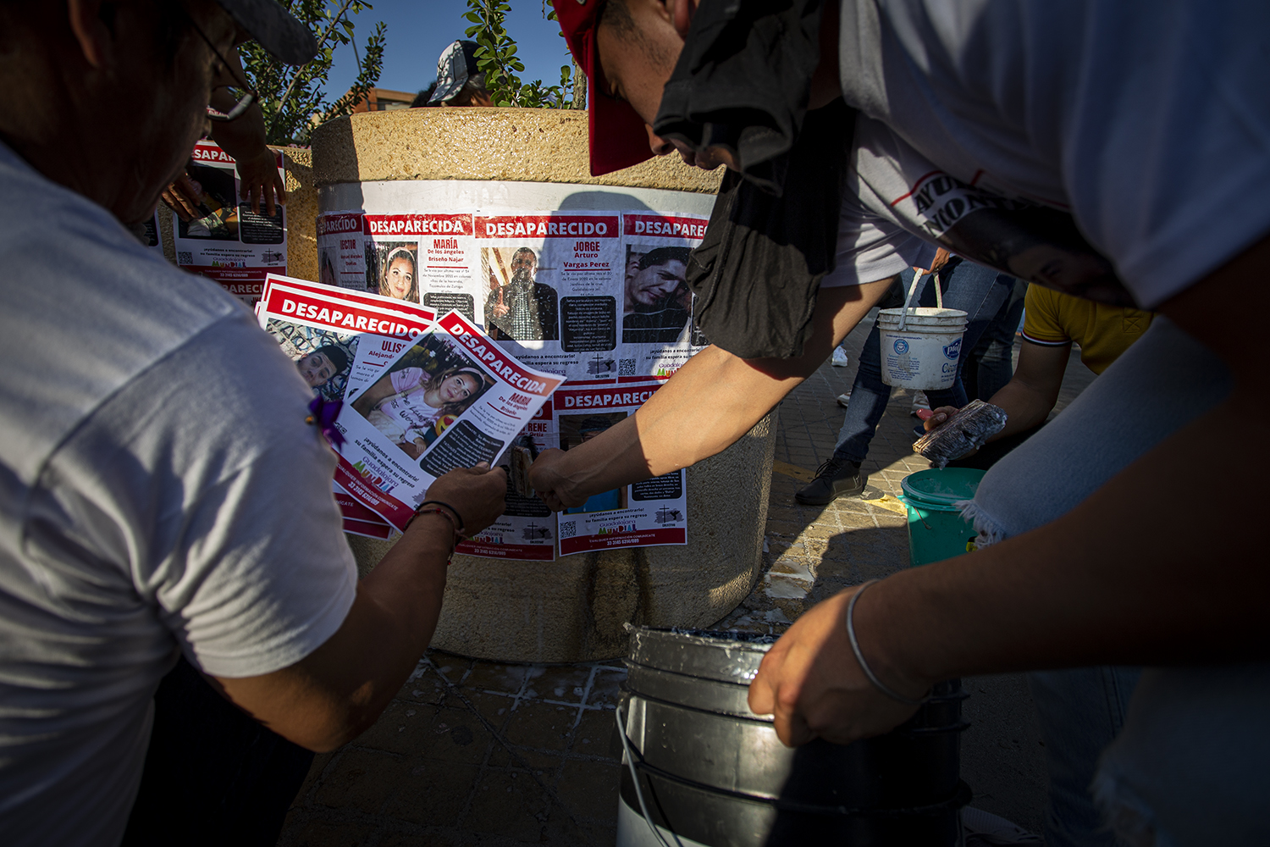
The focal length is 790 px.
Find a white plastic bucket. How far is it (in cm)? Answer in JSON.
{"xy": [921, 347], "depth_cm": 169.2}
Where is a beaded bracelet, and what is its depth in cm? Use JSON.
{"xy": [863, 656], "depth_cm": 56.0}
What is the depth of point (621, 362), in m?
1.035
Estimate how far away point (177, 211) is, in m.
1.128
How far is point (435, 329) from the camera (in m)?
0.947
